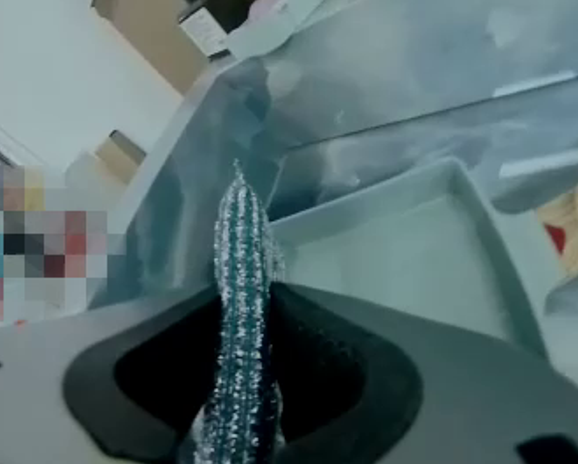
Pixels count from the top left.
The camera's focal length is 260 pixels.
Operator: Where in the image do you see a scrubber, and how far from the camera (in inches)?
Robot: (236,294), 3.2 inches
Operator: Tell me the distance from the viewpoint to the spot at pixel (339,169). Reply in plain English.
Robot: The spot at pixel (339,169) sits 10.4 inches from the camera.
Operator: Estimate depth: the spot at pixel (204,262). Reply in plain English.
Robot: From where the picture was taken, the spot at pixel (204,262) is about 8.7 inches away.
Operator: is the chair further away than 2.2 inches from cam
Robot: I can't find the chair in this picture.
